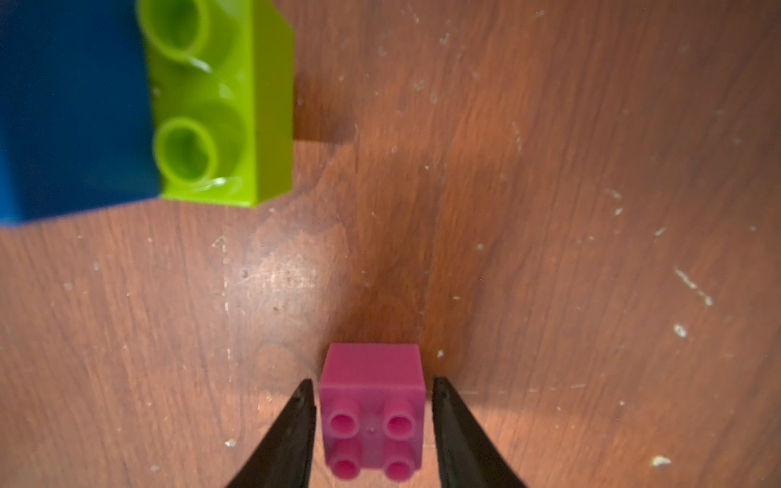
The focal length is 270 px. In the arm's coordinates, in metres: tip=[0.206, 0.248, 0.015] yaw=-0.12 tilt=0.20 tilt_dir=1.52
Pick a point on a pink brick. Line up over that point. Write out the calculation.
Pink brick: at (371, 417)
Going straight down, the gripper lands at: (378, 395)
Gap right in the image ~ -0.002 m
Gap up in the image ~ 0.003 m
Image right, in the arm's axes = (cos(yaw), sin(yaw)) = (cos(-0.12), sin(-0.12)) = (0.993, -0.120)
Image up, in the arm's axes = (-sin(yaw), cos(yaw)) = (0.120, 0.993)
Move = gap right * image right + gap up * image up = -0.002 * (0.993, -0.120) + 0.003 * (0.120, 0.993) = (-0.002, 0.003) m
Goal = tip + move = (0.206, 0.248) + (-0.002, 0.003) = (0.204, 0.251) m
Length of the move = sqrt((-0.002)**2 + 0.003**2) = 0.004 m
Lined up already (within 0.02 m)? 0.004 < 0.02, so yes
